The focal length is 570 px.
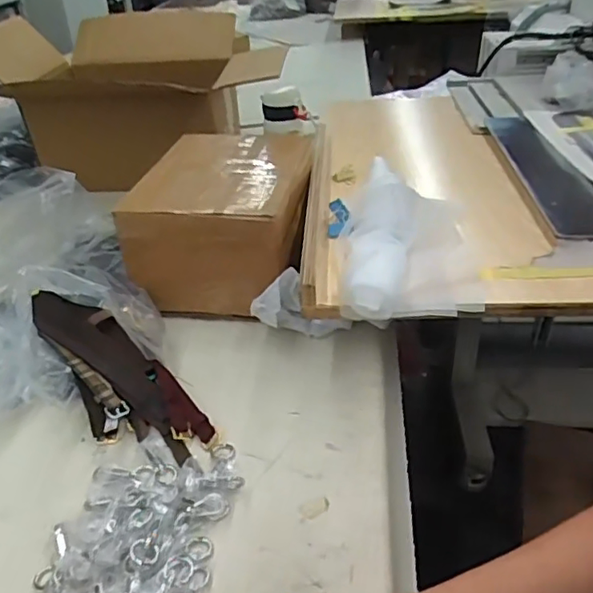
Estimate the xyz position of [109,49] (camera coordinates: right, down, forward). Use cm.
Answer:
(-42.8, -56.5, 131.4)

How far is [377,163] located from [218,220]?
0.299 metres

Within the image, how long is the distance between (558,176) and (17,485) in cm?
75.5

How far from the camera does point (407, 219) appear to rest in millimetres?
684

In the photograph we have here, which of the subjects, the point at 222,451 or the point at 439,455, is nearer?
the point at 222,451

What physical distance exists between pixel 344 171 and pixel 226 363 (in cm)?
37.8

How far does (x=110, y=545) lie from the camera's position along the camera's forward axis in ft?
1.463

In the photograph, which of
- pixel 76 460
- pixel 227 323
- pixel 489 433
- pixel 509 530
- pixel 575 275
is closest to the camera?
pixel 76 460

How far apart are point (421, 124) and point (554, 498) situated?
877 millimetres

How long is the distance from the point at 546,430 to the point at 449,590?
3.977 feet

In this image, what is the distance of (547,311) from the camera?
595 millimetres

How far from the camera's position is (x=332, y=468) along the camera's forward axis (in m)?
0.539

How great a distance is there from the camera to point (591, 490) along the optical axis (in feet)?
4.241

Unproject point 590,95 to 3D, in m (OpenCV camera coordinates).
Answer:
(0.546, -0.372, 1.065)

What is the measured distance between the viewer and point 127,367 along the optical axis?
0.637 m

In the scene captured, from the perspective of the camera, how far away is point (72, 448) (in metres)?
0.578

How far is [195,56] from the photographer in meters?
1.243

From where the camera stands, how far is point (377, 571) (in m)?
0.451

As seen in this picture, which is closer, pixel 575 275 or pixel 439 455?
pixel 575 275

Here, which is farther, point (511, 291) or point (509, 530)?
point (509, 530)

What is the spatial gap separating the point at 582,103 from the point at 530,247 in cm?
55.1

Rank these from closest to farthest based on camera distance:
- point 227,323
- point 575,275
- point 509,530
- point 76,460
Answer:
point 76,460, point 575,275, point 227,323, point 509,530

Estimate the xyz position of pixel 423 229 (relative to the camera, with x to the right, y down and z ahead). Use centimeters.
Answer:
(15.2, -8.0, 68.6)
